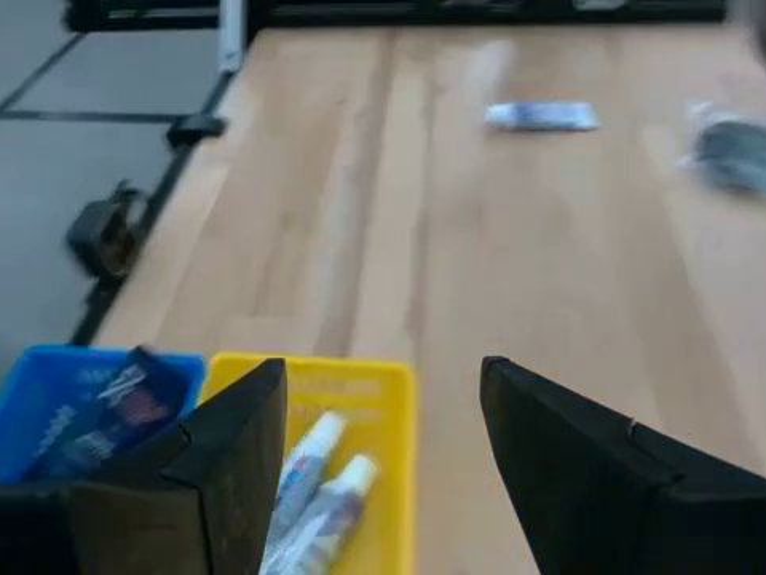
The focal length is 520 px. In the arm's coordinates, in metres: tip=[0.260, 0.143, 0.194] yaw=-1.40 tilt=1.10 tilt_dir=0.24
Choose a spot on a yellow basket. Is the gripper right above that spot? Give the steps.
Yellow basket: pixel (367, 390)
Spot straight below the gripper: (403, 560)
Error right in the picture: about -0.012 m
Error up in the picture: about 0.089 m
Picture right, in the arm's axes = (cos(yaw), sin(yaw)) = (cos(-1.40), sin(-1.40)) = (0.170, -0.985)
Picture up, in the arm's axes = (-sin(yaw), cos(yaw)) = (0.985, 0.170)
Move = error right * picture right + error up * picture up = -0.012 * (0.170, -0.985) + 0.089 * (0.985, 0.170) = (0.086, 0.027) m
Target = tip + move = (0.260, 0.143) + (0.086, 0.027) = (0.346, 0.170) m
Distance to move = sqrt(0.086^2 + 0.027^2) = 0.090 m
Lined up (within 0.02 m)? 0.090 >= 0.02, so no
